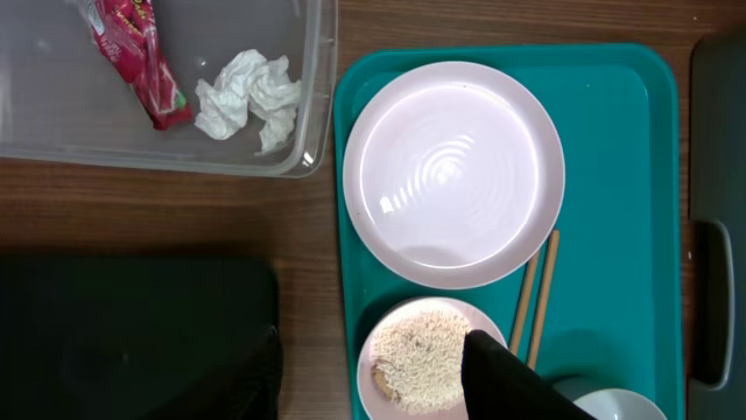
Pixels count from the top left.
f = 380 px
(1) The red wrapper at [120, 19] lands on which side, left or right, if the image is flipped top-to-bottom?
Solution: left
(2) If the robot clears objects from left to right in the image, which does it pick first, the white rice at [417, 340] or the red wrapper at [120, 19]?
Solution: the red wrapper
